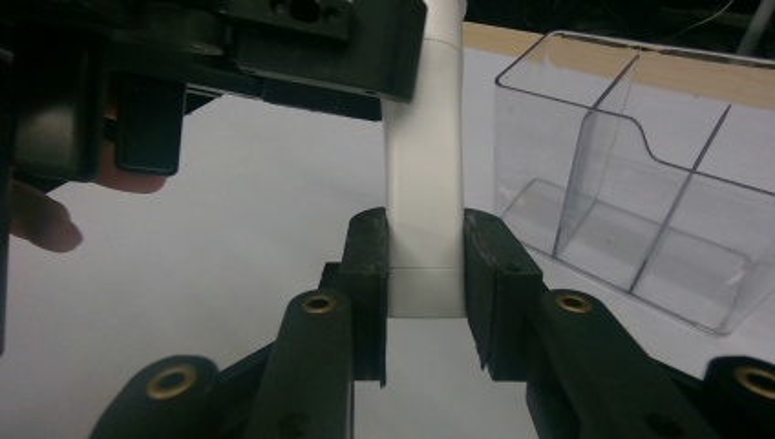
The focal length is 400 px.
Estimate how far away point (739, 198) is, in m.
0.136
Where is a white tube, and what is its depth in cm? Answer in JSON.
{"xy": [423, 147], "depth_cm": 8.6}
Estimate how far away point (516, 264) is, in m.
0.074
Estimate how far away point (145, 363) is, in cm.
22.5
